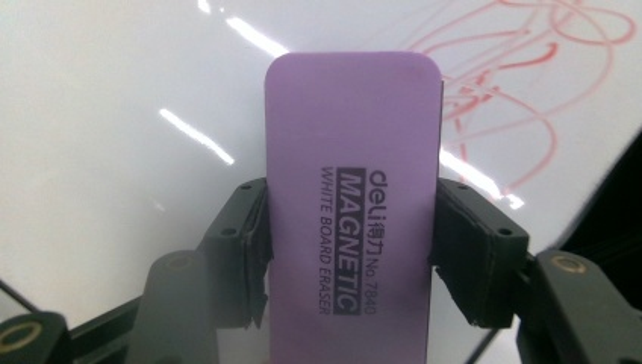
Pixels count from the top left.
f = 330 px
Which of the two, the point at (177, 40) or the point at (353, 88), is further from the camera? The farther one is the point at (177, 40).
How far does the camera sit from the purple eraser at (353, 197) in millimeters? Maybe 85mm.
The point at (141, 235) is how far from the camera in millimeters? Roughly 135mm from the viewpoint.
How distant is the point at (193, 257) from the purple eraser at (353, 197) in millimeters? About 40mm, straight-line.
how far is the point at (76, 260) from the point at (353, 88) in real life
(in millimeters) My estimate is 135mm.
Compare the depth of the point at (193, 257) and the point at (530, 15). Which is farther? That would be the point at (530, 15).
